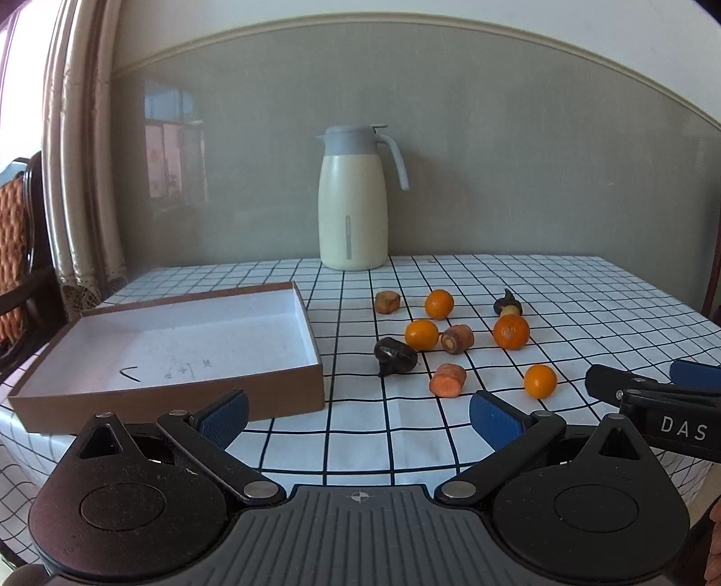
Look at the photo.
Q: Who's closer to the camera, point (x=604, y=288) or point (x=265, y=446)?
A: Point (x=265, y=446)
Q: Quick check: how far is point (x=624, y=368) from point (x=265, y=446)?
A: About 0.37 m
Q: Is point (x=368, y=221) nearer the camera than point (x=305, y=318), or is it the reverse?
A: Point (x=305, y=318)
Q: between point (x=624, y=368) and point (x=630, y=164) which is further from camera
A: Point (x=630, y=164)
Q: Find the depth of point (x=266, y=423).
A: About 0.26 m
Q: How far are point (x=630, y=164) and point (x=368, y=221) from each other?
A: About 0.74 m
